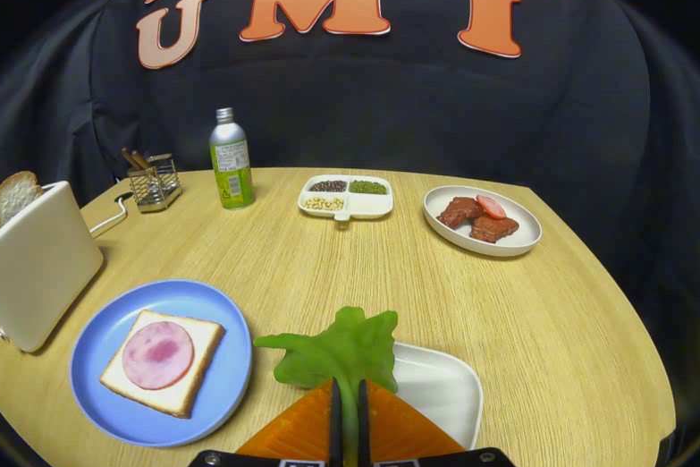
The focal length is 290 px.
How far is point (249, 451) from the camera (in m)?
0.076
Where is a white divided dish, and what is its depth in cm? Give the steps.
Position in the image: (365, 205)
Edge pixels: (298, 197), (392, 197)
Span in the image = 392 - 298 = 94 px
Actual span ~ 16.4 cm
Distance from the camera = focal length * actual span / span in the image = 290 * 16.4 / 94 = 50.6 cm
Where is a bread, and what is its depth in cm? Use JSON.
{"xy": [170, 399], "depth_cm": 17.8}
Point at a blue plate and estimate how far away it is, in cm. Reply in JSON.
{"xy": [186, 299], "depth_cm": 28.2}
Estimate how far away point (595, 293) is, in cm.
32.0
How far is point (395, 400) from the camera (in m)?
0.119
